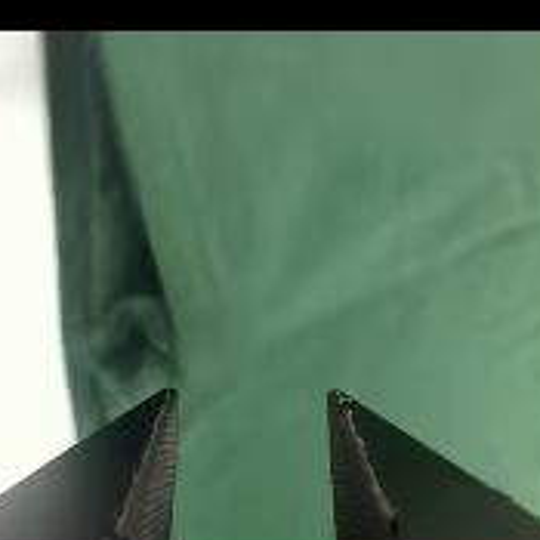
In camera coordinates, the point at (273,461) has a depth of 29.6 cm.
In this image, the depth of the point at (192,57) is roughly 21.0 cm.
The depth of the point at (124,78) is 20.0 cm.
